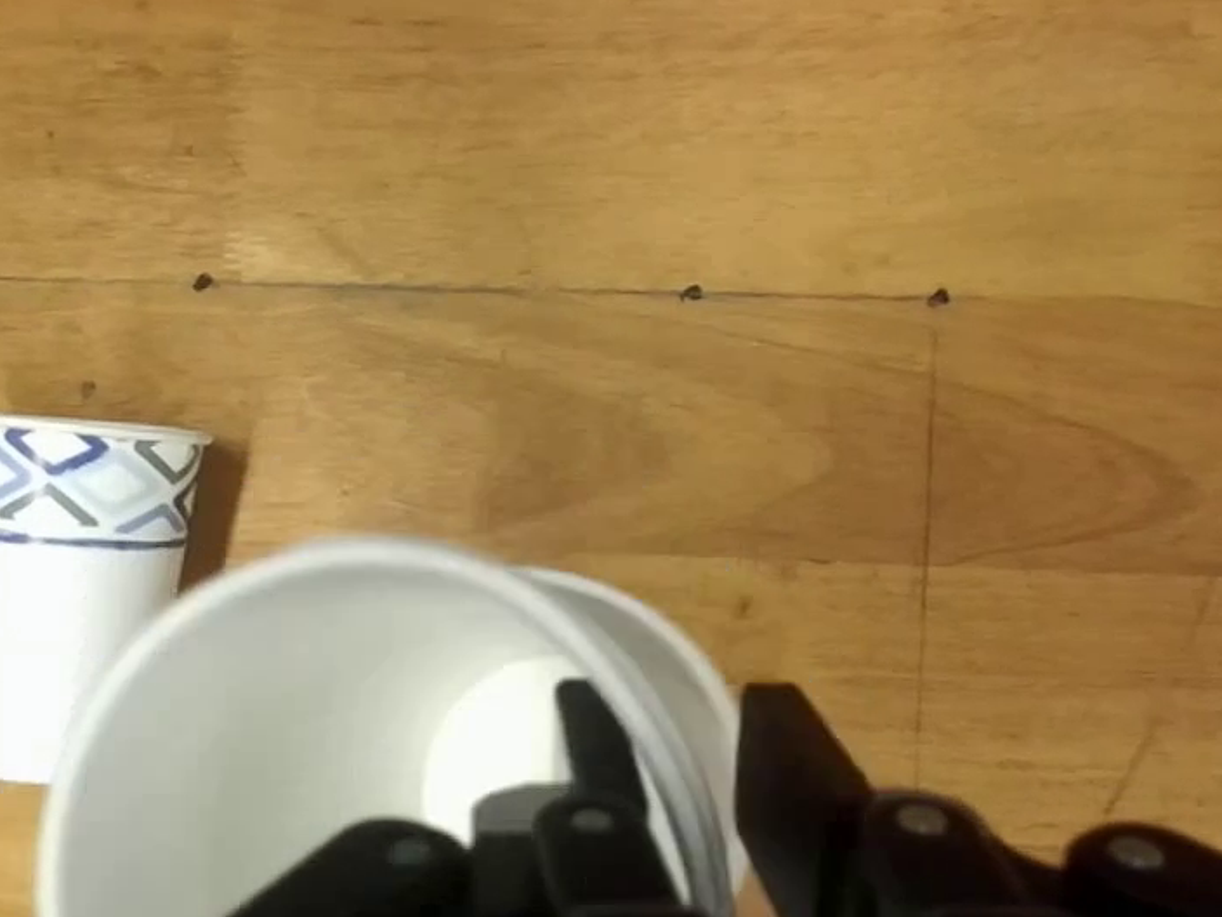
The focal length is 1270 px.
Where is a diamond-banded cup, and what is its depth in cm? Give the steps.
Position in the image: (52, 638)
Endpoints: (41, 783), (69, 421)
Apparent size = sqrt((69 - 41)**2 + (783 - 421)**2) = 363 px
True size ~ 9.6 cm
Depth = focal length * true size / apparent size = 1270 * 9.6 / 363 = 33.6 cm
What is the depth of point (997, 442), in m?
0.363
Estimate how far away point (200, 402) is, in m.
0.383
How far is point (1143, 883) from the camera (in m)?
0.116
